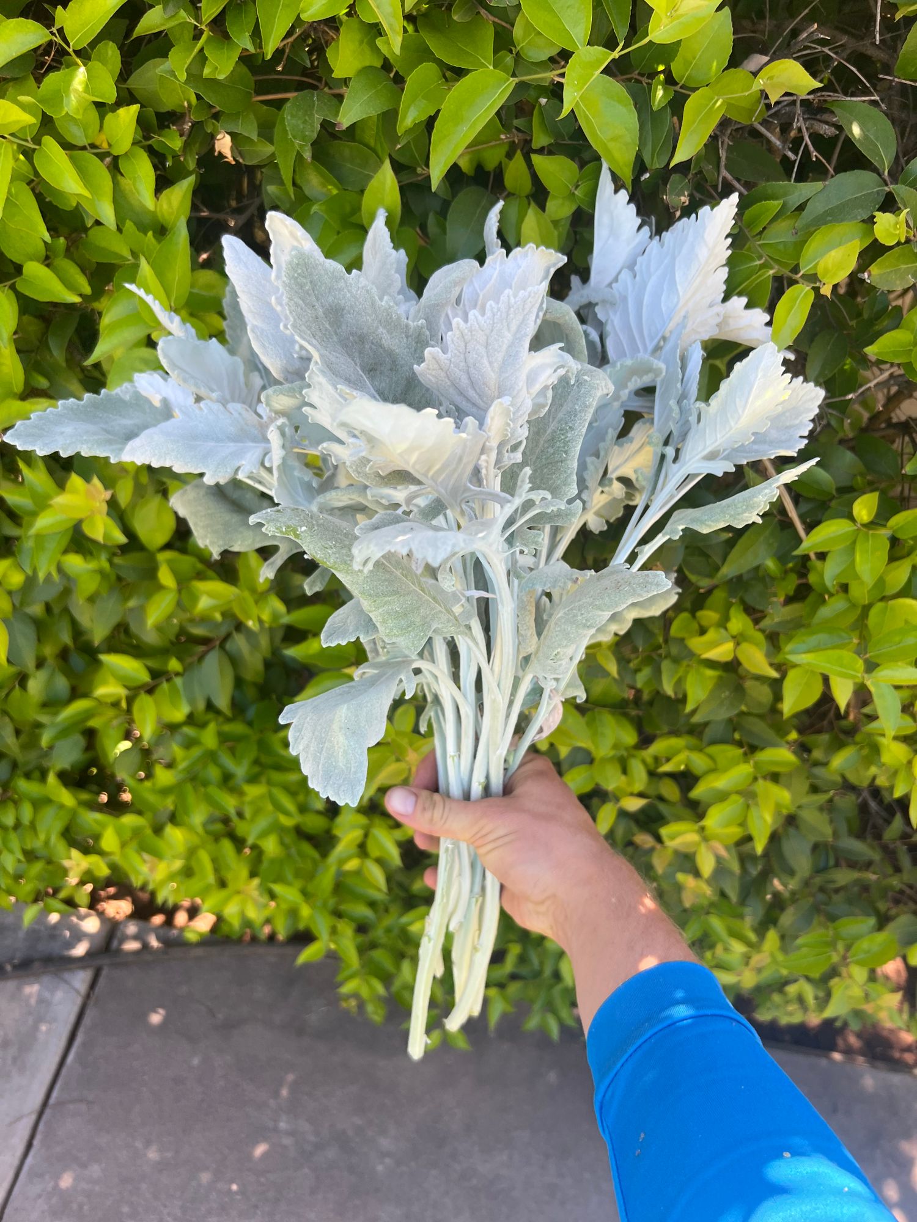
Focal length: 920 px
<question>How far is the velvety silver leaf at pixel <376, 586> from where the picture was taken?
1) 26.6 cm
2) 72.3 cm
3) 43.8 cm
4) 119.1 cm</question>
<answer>3) 43.8 cm</answer>
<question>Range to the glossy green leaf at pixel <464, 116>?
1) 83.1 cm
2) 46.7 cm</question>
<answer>2) 46.7 cm</answer>
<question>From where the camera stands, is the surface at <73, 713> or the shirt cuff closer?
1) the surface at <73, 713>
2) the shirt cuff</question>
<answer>2) the shirt cuff</answer>
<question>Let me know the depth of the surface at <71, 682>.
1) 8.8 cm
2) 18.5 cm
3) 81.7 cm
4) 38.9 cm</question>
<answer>3) 81.7 cm</answer>
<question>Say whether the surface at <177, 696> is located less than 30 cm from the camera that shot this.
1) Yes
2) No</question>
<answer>2) No</answer>
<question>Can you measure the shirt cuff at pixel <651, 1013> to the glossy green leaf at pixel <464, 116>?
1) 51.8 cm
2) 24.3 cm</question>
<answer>1) 51.8 cm</answer>
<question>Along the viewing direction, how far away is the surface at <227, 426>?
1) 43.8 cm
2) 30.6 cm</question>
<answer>1) 43.8 cm</answer>
